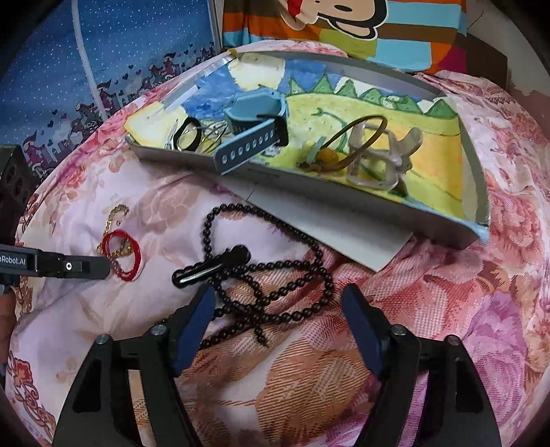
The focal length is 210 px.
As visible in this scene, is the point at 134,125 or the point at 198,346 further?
the point at 134,125

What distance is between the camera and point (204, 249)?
144 millimetres

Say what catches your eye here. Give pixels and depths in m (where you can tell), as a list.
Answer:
- blue watch (254,117)
- tangled black bead necklace (274,266)
- gold chain (117,211)
- black hair clip (209,266): 0.136 m
- grey tray (309,187): 0.131 m
- red cord bracelet (123,254)

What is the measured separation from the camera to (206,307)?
99 millimetres

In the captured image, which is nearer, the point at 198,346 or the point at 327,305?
the point at 198,346

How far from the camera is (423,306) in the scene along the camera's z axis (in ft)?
0.267

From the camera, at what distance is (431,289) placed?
8.6cm

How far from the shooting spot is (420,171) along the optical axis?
146mm

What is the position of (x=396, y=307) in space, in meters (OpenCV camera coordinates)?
(0.058, 0.036, 0.086)

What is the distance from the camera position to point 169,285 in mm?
129

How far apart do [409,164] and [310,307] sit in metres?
0.112

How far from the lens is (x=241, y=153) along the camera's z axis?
0.391 ft

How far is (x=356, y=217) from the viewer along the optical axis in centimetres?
13.7

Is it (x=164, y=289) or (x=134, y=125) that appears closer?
(x=164, y=289)

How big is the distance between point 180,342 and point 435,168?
22.3 centimetres

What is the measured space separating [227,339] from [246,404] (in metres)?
0.048

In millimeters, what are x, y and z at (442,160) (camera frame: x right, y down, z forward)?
(160, -68, 148)

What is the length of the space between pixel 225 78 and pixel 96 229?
275 mm
